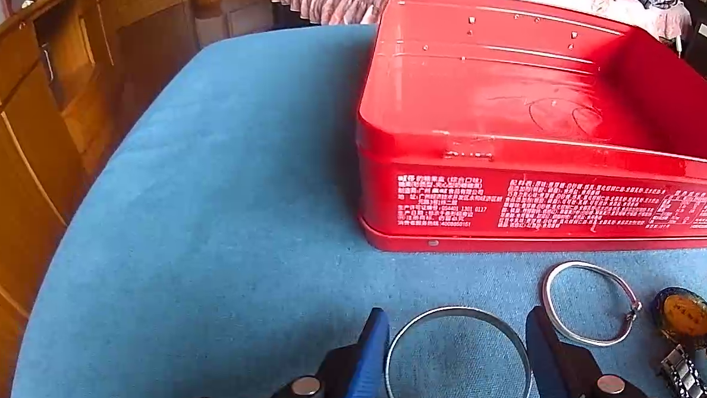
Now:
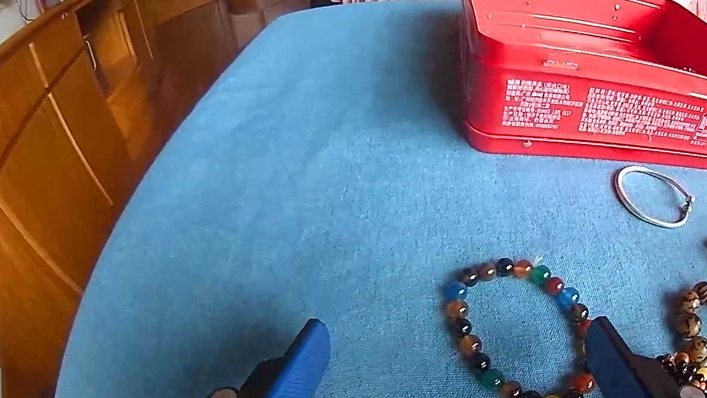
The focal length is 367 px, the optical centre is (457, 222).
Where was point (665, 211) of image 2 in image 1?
[603, 323]
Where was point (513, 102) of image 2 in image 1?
[408, 200]
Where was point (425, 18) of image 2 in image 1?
[353, 51]
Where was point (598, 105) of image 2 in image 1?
[523, 198]
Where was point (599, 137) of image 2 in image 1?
[526, 232]
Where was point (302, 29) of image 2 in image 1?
[223, 63]
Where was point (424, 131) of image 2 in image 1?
[317, 218]
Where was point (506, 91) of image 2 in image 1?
[398, 188]
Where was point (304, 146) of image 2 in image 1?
[191, 234]
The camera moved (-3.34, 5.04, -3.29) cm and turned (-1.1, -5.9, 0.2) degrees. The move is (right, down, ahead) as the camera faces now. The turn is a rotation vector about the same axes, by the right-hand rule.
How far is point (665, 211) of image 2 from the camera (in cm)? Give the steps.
In image 1: (603, 323)
Lens distortion: too large to triangulate
Estimated depth ≈ 18.6 cm
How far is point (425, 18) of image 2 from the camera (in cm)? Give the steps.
In image 1: (353, 51)
Lens distortion: too large to triangulate
Estimated depth ≈ 35.6 cm
